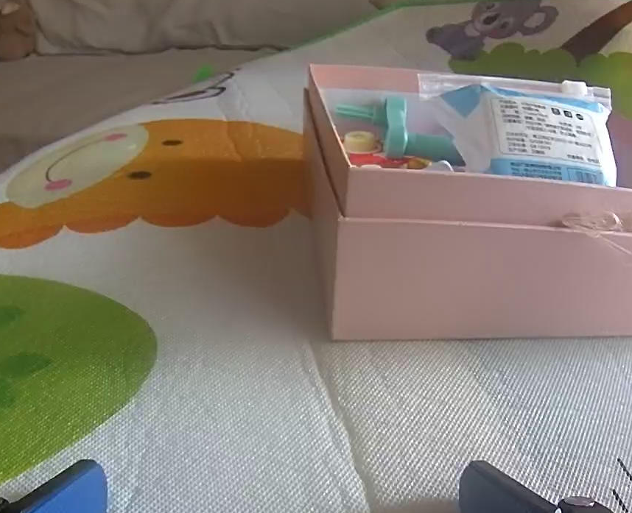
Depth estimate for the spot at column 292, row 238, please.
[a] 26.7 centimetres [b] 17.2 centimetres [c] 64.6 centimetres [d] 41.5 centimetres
[a] 26.7 centimetres
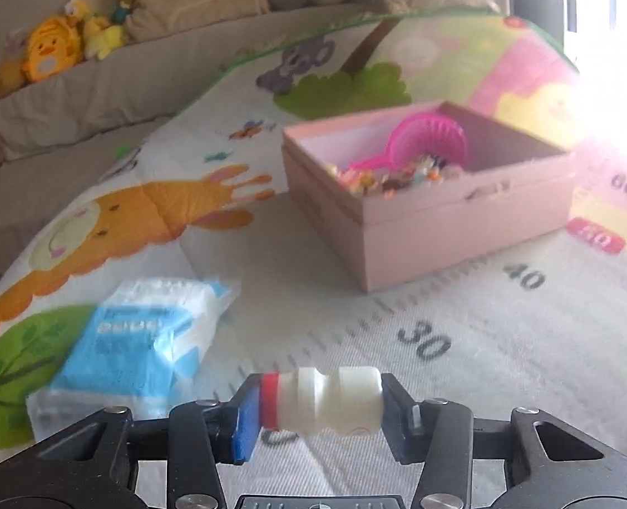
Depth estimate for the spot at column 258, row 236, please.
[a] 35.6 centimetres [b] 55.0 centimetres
[a] 35.6 centimetres
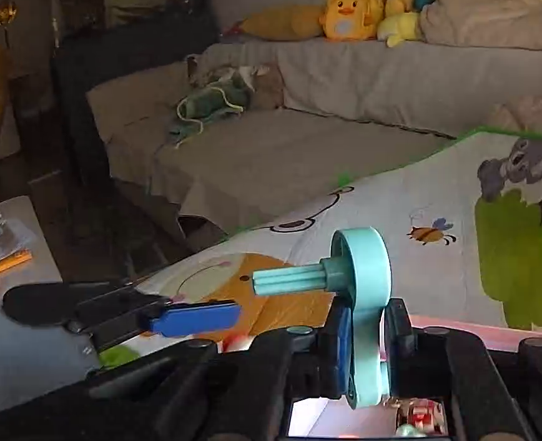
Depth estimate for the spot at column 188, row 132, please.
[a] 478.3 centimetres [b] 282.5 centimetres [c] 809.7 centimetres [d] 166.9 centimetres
[d] 166.9 centimetres
